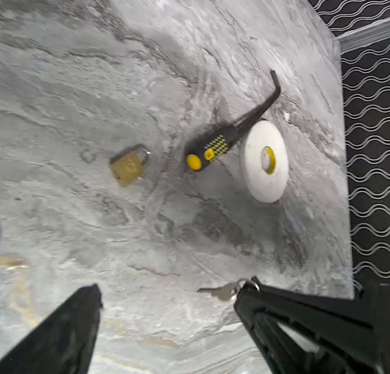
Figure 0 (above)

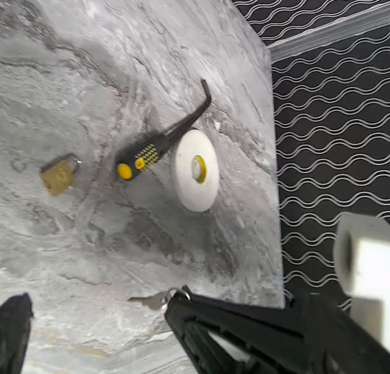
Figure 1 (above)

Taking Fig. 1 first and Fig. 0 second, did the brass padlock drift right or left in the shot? Right
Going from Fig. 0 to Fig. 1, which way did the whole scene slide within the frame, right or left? Left
